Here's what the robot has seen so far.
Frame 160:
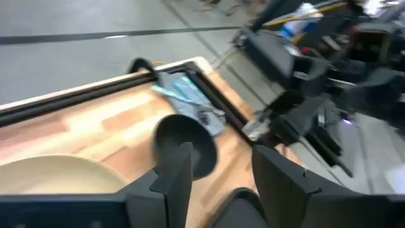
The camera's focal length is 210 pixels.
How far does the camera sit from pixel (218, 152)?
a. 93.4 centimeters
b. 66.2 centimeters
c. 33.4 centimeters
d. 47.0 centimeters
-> d.
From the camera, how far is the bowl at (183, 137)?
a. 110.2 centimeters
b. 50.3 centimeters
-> b.
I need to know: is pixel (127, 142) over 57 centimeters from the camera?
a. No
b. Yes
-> a.
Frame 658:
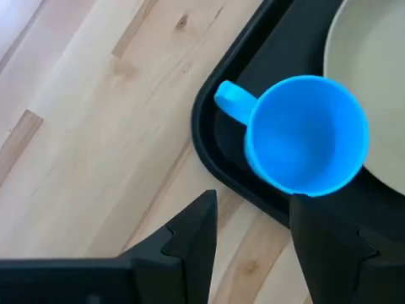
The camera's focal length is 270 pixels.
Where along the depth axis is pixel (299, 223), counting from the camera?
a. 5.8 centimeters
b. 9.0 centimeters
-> b.
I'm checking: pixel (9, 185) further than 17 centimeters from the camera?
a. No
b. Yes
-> b.
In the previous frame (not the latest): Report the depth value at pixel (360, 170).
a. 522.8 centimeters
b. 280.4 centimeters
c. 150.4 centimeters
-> b.
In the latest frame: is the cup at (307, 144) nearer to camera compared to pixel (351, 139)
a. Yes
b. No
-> b.
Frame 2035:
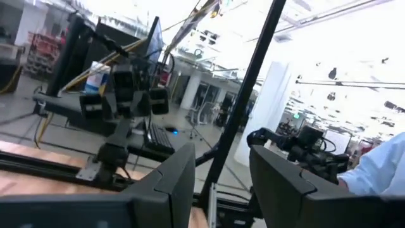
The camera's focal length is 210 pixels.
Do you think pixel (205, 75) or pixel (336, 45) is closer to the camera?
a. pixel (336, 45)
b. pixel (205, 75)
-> a.
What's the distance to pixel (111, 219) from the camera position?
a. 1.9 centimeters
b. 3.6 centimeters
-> b.
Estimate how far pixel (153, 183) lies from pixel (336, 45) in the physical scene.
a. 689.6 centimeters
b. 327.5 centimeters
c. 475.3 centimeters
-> c.
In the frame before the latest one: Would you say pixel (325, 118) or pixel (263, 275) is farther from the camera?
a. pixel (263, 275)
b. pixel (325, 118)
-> a.
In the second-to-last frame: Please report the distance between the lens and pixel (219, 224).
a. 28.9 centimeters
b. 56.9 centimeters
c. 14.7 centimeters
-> a.
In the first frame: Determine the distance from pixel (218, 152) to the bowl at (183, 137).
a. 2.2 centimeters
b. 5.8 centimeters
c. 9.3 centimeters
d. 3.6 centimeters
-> c.
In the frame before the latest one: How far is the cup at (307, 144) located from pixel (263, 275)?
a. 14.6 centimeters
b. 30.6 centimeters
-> a.
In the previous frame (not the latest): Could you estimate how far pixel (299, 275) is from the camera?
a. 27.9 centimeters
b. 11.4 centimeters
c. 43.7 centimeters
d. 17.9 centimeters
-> a.
